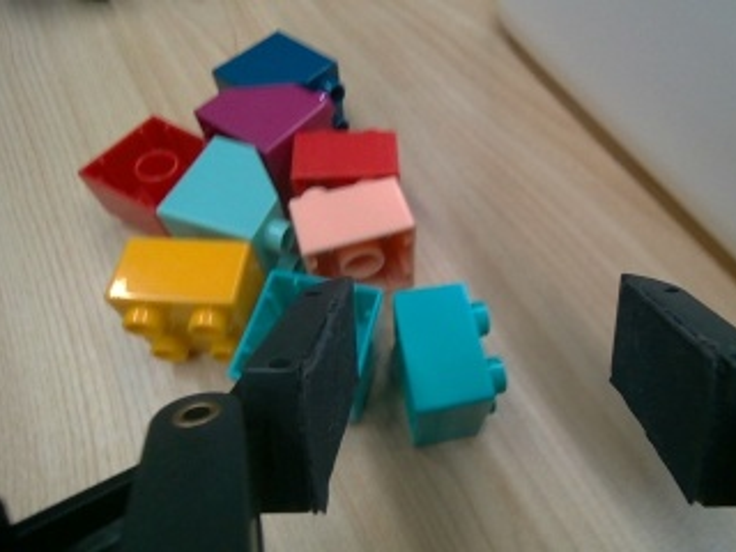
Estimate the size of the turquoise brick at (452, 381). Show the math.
True size ≈ 3.9 cm
Edge pixels: (434, 289), (464, 436)
Size in the image = √((464 − 434)² + (436 − 289)²) = 150 px
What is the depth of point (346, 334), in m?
0.092
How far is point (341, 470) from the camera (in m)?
0.131
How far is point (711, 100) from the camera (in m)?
0.147
